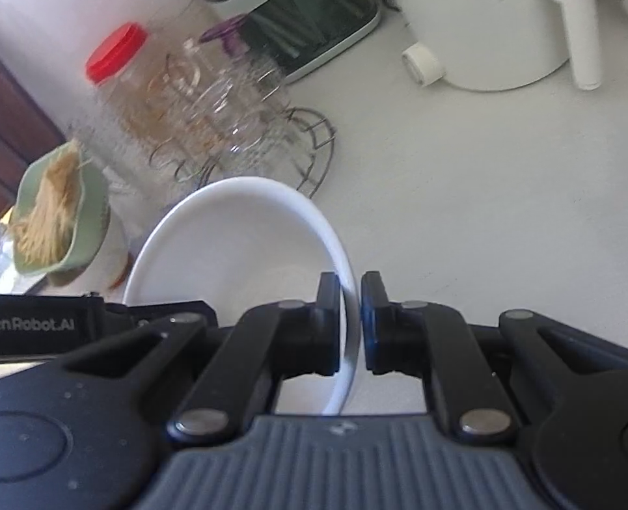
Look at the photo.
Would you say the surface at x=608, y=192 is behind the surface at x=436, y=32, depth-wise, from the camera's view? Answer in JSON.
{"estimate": false}
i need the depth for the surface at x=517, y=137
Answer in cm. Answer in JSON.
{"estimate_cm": 36.4}
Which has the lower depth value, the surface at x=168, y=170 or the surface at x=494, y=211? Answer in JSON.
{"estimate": "surface at x=494, y=211"}
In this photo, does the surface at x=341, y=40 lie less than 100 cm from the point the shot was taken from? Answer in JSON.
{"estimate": true}
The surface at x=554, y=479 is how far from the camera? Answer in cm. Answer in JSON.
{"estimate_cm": 4.6}
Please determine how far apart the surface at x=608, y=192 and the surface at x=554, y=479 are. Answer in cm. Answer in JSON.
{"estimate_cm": 32.2}
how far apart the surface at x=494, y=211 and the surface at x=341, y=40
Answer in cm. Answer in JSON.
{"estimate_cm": 30.6}
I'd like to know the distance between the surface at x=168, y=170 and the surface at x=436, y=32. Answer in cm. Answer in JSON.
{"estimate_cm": 31.8}
